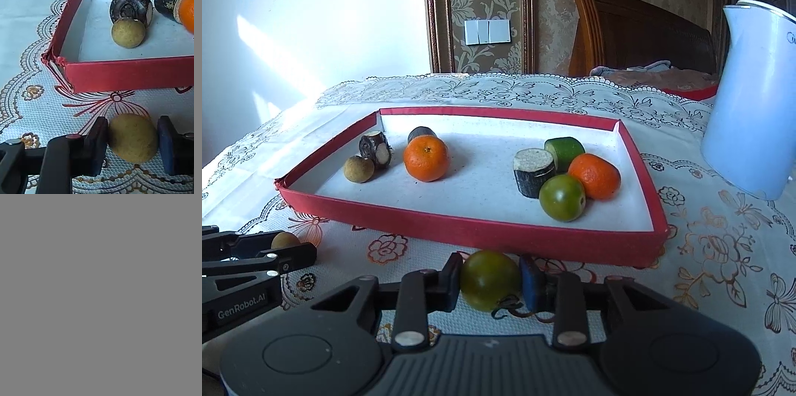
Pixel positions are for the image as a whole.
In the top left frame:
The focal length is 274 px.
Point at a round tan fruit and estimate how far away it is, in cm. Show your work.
Position in the image: (132, 138)
Edge pixels: (133, 113), (133, 163)
Apparent span = 163 - 113 = 50 px
True span ≈ 2.7 cm
Depth = focal length × true span / apparent span = 274 × 2.7 / 50 = 14.8 cm
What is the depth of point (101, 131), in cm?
12.7
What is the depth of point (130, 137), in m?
0.136
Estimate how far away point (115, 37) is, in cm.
23.6
